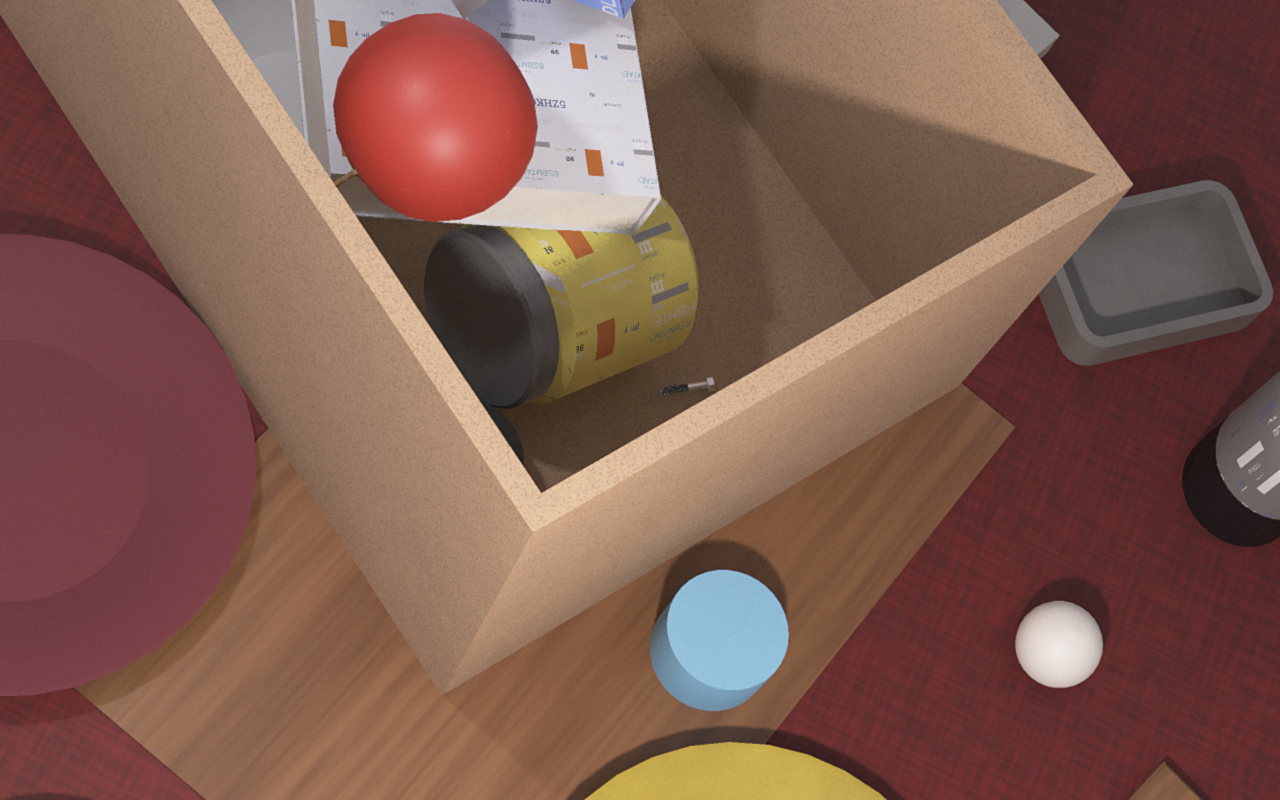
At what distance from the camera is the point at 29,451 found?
1177 mm

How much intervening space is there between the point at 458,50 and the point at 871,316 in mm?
191

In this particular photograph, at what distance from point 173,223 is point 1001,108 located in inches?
14.35

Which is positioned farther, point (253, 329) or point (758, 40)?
point (758, 40)

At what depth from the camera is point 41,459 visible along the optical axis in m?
1.18

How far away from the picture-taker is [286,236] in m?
1.06

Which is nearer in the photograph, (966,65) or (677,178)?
(966,65)

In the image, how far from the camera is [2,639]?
1137mm

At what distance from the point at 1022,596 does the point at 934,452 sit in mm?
80

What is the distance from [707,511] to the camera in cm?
117.6

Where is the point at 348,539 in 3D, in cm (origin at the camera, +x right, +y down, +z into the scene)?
(-12.9, 6.2, 118.8)

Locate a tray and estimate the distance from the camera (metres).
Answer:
[1158, 276], 1.343 metres

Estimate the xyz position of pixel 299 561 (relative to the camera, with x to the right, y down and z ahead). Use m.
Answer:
(-0.151, 0.072, 1.190)

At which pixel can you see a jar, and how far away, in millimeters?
[558,304], 1155 millimeters

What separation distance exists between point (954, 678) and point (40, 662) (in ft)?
1.36

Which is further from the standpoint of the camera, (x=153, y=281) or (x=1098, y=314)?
(x=1098, y=314)

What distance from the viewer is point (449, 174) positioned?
1.04 meters

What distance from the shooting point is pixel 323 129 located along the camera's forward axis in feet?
3.67

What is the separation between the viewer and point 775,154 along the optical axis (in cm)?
131.5
